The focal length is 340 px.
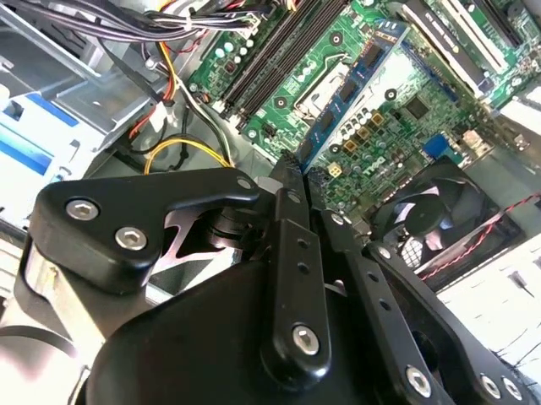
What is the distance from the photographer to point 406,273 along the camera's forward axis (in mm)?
104

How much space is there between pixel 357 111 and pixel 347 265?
26.8 cm

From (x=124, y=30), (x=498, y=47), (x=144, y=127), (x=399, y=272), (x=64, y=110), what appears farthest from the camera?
(x=144, y=127)

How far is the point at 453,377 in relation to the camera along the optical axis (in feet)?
0.254

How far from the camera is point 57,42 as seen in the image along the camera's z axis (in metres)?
0.304

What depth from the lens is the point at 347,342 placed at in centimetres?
7.4

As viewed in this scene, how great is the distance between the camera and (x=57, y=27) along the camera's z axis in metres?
0.296

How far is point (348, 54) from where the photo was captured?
29.8 centimetres

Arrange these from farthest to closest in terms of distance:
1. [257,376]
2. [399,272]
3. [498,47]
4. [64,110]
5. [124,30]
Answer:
[498,47], [124,30], [64,110], [399,272], [257,376]

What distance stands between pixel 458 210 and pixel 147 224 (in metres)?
0.243

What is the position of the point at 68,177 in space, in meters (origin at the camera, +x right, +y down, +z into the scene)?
(-0.126, -0.015, 0.209)

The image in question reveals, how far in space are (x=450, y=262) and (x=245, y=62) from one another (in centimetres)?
23.5

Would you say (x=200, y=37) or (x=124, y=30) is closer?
(x=124, y=30)

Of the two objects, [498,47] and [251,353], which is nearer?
[251,353]

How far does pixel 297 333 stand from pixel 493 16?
333 millimetres

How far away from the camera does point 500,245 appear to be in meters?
0.228

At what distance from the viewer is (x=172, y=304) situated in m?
0.068

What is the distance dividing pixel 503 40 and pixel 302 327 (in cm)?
33.8

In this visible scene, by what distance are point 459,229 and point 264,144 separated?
0.197m

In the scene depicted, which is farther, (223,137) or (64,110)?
(223,137)

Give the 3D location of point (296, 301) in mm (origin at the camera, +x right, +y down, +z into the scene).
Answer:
(6, 21, 71)

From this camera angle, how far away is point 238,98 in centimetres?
31.7

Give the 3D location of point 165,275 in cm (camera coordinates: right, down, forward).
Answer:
(-8.4, 6.1, 27.2)
